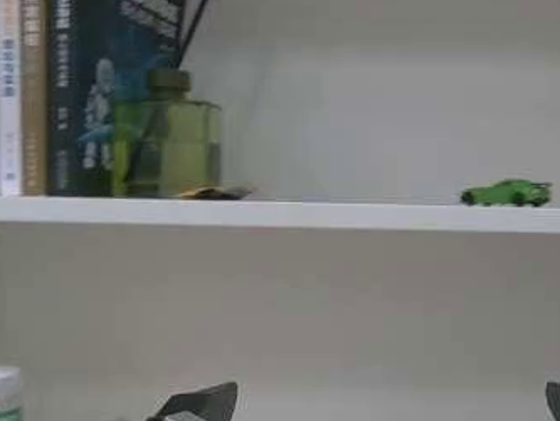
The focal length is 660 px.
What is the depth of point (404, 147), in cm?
72.7
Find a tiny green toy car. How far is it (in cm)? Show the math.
Pixel: (515, 191)
Opposite edges: (463, 192), (550, 192)
Apparent span = 550 - 463 = 87 px
Real span ≈ 7.8 cm
Distance from the camera = focal length * real span / apparent span = 660 * 7.8 / 87 = 59.2 cm
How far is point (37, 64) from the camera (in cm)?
53.3
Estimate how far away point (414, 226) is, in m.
0.489
